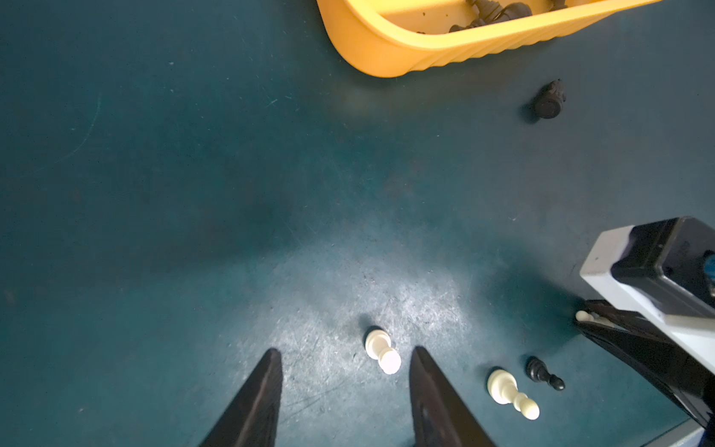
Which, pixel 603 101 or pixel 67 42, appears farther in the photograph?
pixel 603 101

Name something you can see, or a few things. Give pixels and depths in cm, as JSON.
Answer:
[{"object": "cream-white pawn", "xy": [381, 349], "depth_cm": 18.4}]

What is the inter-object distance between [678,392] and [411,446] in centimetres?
15.2

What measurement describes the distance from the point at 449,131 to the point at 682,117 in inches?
9.07

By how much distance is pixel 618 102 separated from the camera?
24.4 centimetres

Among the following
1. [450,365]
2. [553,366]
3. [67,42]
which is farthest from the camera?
[553,366]

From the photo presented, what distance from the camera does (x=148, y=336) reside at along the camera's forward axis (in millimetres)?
161

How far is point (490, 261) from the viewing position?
217mm

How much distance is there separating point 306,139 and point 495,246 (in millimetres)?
154

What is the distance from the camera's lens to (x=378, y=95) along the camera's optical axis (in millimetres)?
191

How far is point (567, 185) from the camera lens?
0.233 m

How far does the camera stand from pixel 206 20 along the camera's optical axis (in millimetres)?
163

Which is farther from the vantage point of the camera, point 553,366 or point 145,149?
point 553,366

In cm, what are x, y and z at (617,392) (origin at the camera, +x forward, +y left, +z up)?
(25.1, -21.2, -12.9)

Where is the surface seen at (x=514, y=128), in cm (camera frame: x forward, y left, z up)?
(21.9, -11.8, 6.8)

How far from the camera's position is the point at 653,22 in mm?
251

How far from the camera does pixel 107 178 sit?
15.3cm

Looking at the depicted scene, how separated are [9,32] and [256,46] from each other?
0.412 feet
